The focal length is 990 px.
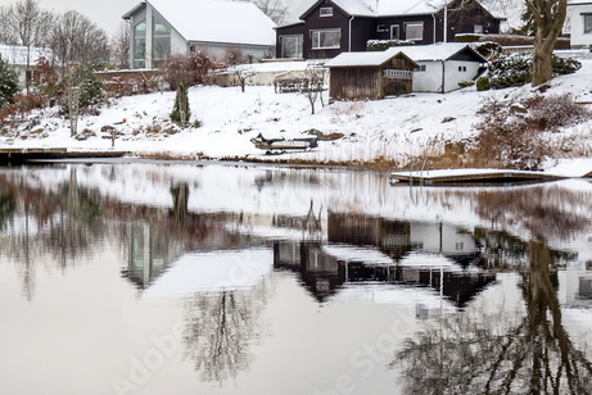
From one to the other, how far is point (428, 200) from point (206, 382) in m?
18.1

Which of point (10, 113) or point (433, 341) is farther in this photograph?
point (10, 113)

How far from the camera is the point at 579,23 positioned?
5991 centimetres

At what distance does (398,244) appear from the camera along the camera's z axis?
18821 mm

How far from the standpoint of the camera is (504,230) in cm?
2070

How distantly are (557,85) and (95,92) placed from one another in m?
28.2

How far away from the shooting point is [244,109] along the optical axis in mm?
54558

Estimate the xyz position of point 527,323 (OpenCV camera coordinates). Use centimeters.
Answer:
(273, 149, 1198)

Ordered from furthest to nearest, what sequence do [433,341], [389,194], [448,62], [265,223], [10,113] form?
[10,113]
[448,62]
[389,194]
[265,223]
[433,341]

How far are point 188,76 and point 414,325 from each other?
164 ft

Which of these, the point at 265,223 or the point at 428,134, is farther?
the point at 428,134

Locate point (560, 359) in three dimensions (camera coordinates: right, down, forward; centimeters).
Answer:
(270, 166, 1041)

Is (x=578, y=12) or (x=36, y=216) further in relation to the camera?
(x=578, y=12)

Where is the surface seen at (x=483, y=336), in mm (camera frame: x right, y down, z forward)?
(2082, 1548, 11263)

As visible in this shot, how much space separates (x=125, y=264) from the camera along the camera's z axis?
16.5 metres

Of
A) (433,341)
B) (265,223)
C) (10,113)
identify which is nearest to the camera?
(433,341)

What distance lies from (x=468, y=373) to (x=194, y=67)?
52439mm

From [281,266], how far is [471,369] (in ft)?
22.3

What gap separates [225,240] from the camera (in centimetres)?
1943

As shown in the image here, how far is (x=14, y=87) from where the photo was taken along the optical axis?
64.9 meters

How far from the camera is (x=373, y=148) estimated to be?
43.7 meters

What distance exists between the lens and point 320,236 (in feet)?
65.5

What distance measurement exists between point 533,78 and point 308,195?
21237mm
